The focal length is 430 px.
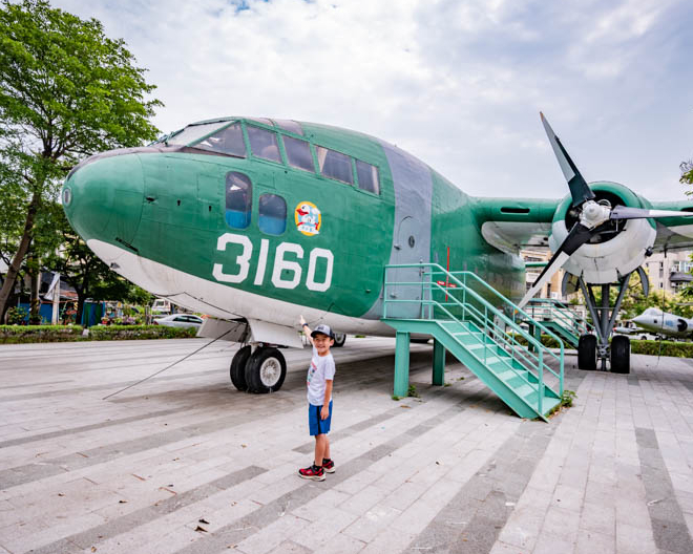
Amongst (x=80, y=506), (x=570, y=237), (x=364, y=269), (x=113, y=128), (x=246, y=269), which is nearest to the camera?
(x=80, y=506)

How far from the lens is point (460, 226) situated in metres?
10.8

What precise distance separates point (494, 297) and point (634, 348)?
45.2ft

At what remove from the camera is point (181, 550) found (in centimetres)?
276

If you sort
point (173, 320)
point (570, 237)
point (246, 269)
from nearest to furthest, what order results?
point (246, 269) → point (570, 237) → point (173, 320)

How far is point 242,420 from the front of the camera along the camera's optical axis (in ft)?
19.7

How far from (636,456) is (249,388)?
584 cm

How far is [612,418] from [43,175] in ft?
68.7

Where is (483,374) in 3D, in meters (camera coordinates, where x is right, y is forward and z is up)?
(2.26, 7.00, -1.60)

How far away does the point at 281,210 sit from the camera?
6.51 meters

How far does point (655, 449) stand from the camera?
5.36 m

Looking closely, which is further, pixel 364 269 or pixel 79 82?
pixel 79 82

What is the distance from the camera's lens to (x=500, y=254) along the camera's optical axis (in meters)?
13.9

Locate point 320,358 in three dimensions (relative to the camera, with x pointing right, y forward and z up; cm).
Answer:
(-25, 413, -79)

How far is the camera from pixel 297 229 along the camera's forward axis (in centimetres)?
669

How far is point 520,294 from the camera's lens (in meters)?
16.5

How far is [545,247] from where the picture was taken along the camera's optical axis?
49.1 feet

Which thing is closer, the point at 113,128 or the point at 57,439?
the point at 57,439

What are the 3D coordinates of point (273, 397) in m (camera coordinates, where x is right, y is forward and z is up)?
(-1.30, 7.55, -2.14)

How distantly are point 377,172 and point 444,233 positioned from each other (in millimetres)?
2649

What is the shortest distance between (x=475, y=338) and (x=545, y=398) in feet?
5.58

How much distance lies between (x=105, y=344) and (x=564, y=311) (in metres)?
20.0

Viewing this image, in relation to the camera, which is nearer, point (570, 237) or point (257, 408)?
point (257, 408)
